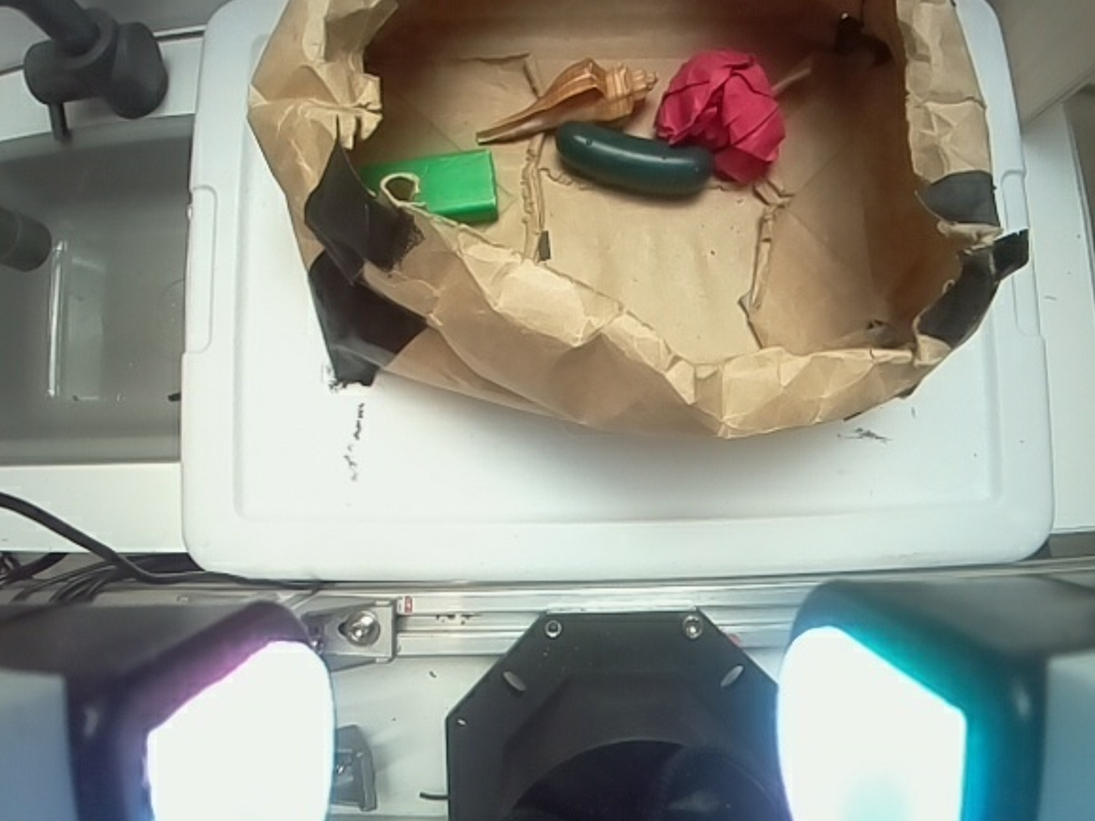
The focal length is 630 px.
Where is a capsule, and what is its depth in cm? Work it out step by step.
Position in the image: (636, 157)
Edge pixels: (557, 147), (709, 181)
Size in pixels = sqrt((709 - 557)**2 + (181 - 147)**2) = 156 px
True size ~ 7.2 cm
Depth = focal length * true size / size in pixels = 630 * 7.2 / 156 = 29.1 cm
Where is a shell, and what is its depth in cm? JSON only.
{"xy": [575, 99], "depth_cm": 28.4}
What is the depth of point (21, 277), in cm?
31.5
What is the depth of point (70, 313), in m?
0.312
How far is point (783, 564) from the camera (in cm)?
28.0
